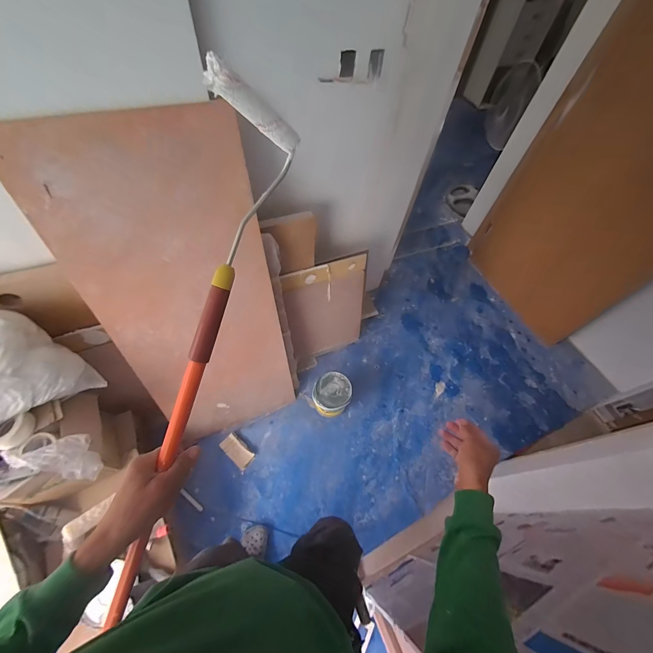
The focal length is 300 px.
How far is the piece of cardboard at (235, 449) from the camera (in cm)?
133.5
